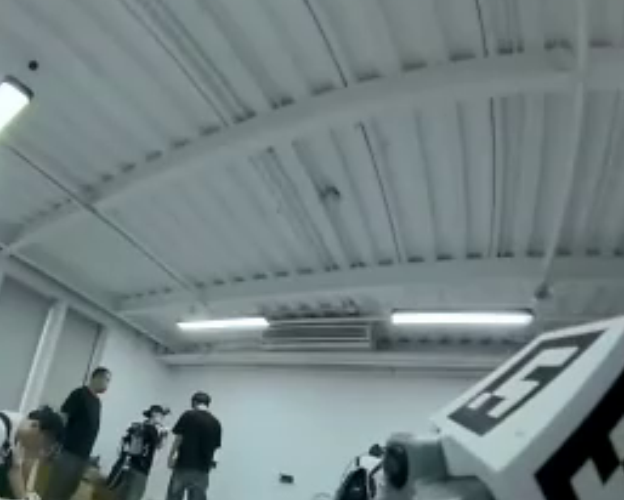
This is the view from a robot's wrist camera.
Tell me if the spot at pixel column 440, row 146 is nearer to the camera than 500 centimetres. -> yes
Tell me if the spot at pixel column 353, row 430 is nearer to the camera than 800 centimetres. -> yes
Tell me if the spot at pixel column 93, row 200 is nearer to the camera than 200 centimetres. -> no
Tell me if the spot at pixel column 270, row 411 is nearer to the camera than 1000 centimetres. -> yes
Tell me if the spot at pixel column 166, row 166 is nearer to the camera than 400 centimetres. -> yes
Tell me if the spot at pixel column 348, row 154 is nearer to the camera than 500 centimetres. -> yes
